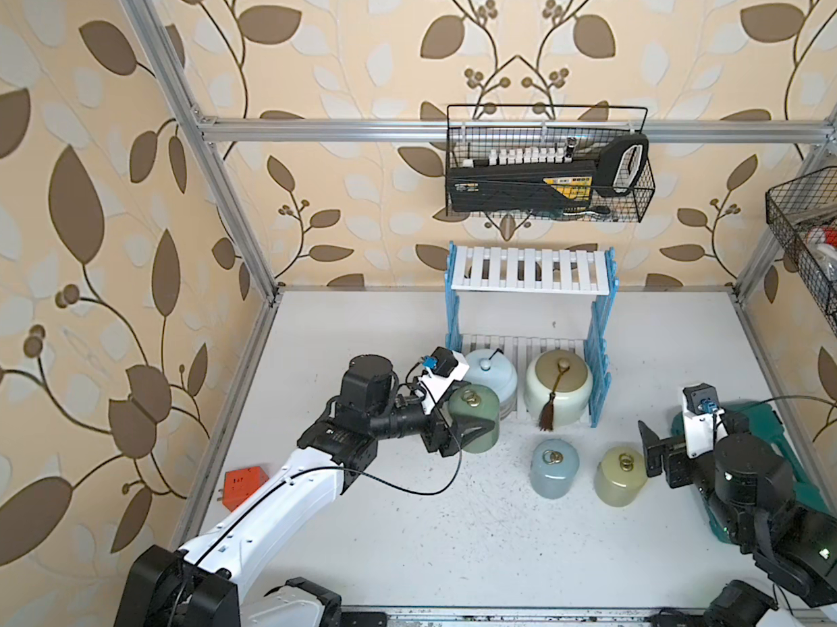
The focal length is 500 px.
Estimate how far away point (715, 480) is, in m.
0.542
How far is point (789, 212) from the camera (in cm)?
89.3
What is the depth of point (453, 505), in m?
0.894
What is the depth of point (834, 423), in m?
0.962
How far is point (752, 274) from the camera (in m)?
1.192
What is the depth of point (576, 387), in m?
0.908
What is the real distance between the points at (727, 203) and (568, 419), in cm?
59.1
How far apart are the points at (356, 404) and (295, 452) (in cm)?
9.1
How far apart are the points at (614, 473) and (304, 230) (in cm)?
83.9
